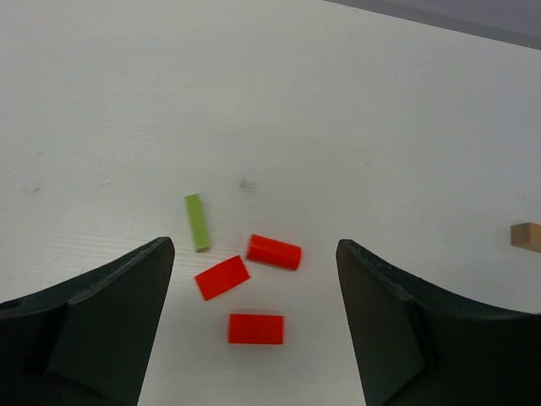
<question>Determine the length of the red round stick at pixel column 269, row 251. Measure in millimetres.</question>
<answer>approx. 50 millimeters</answer>
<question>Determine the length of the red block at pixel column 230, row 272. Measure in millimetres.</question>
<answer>approx. 46 millimeters</answer>
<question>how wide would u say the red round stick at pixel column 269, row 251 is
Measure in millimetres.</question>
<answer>approx. 23 millimeters</answer>
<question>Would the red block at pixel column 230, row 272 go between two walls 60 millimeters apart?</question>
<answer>yes</answer>
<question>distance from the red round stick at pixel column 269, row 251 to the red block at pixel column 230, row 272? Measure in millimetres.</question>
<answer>approx. 40 millimeters</answer>
